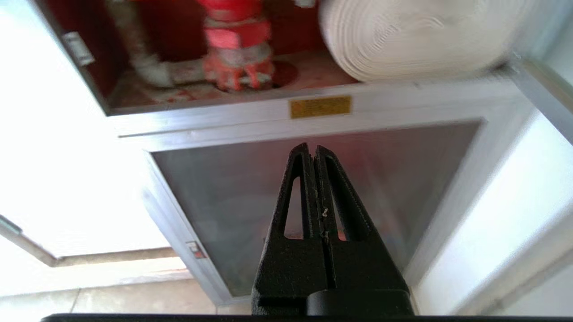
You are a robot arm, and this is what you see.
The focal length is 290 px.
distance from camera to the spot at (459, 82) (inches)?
Approximately 16.4 inches.
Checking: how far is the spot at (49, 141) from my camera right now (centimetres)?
Approximately 70.1 centimetres.
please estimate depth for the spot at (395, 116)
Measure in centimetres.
Approximately 44.7 centimetres.
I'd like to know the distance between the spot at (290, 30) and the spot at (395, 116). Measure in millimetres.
Approximately 221 millimetres.
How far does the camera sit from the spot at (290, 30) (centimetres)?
Approximately 47.5 centimetres.
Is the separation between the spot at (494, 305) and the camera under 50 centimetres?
No.
